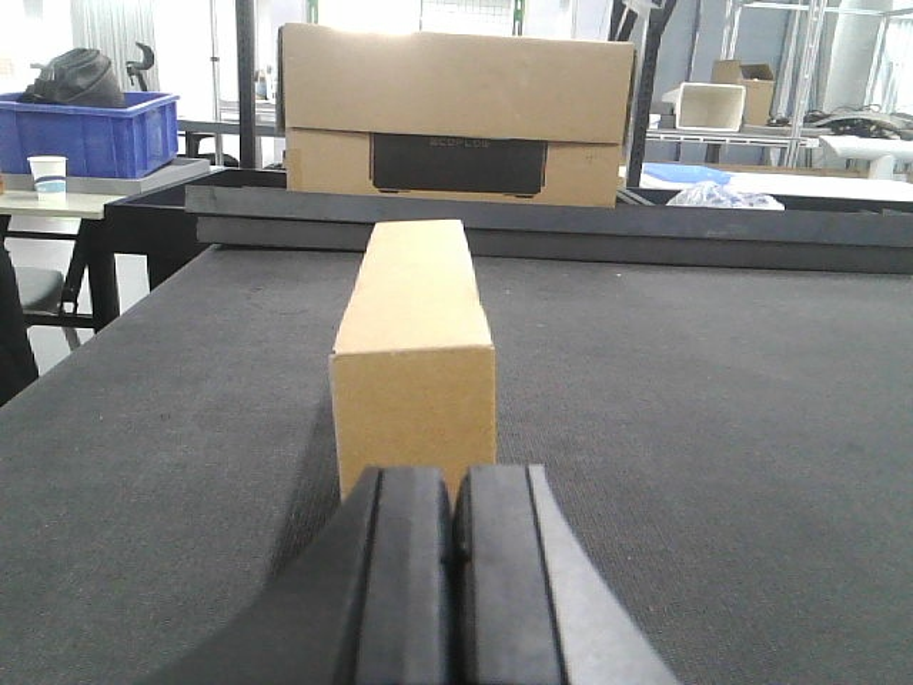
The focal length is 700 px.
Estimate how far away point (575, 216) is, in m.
0.980
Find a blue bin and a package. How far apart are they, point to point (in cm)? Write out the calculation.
Blue bin: pixel (106, 143), depth ≈ 153.2 cm
Package: pixel (414, 350), depth ≈ 22.8 cm
Difference in the image plane ≈ 81.7 cm
Depth difference = 153.2 - 22.8 = 130.4 cm
Straight-line distance = √(difference in the image plane² + depth difference²) = √(81.7² + 130.4²) = 153.9 cm
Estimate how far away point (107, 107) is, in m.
1.616
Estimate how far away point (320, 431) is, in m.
0.491
